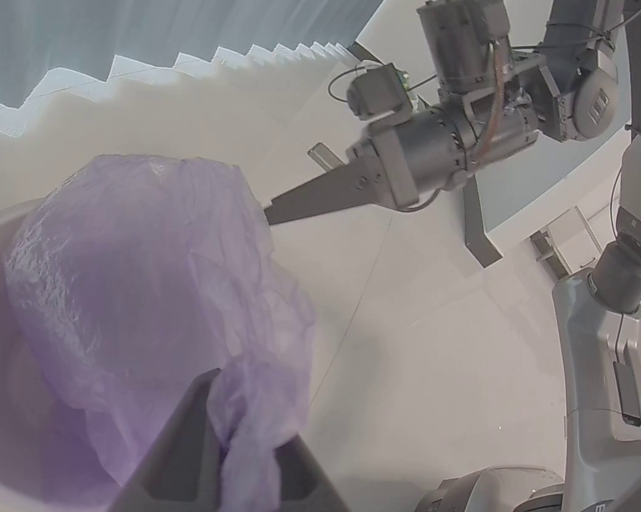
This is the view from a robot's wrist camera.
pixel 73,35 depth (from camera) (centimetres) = 40
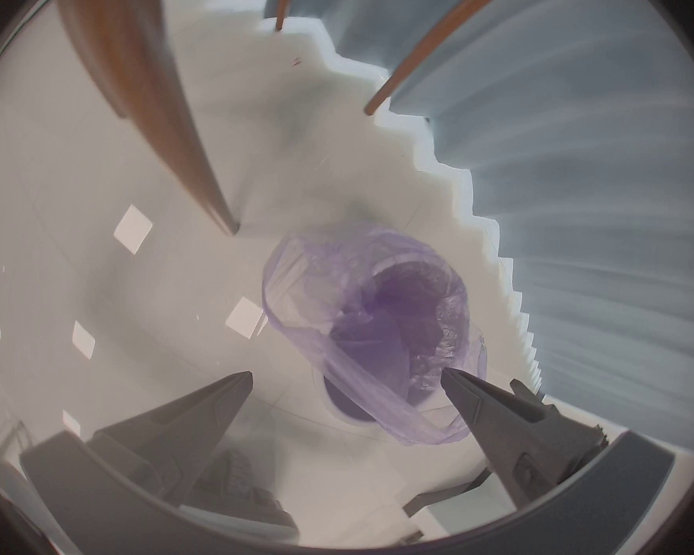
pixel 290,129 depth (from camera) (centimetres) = 36
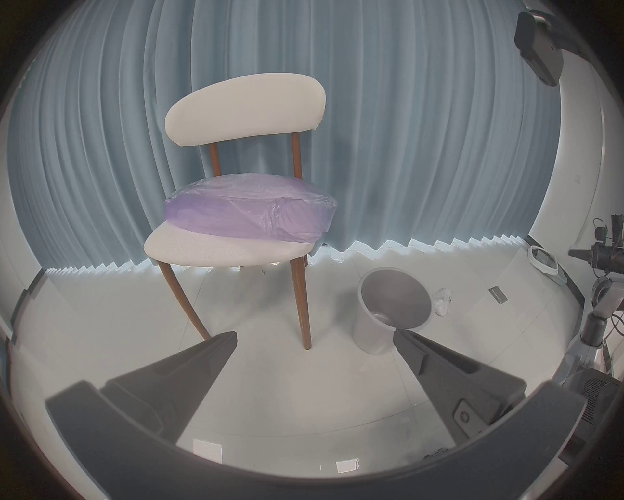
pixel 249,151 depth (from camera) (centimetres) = 60
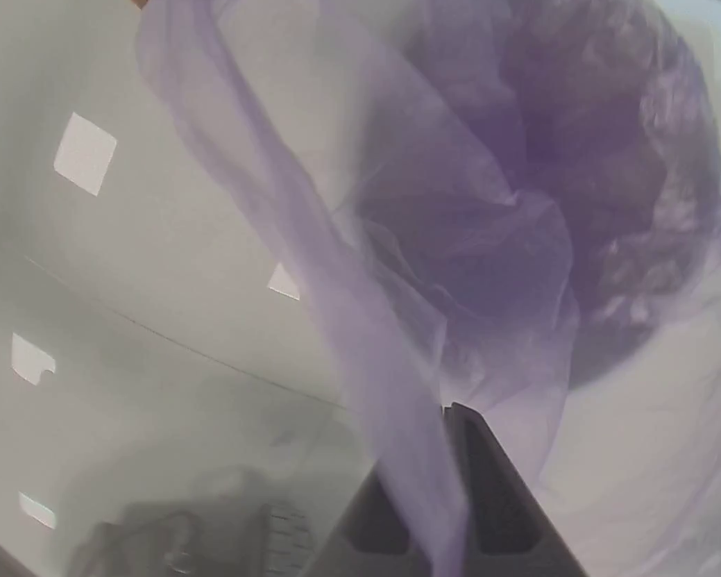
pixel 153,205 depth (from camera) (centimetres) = 36
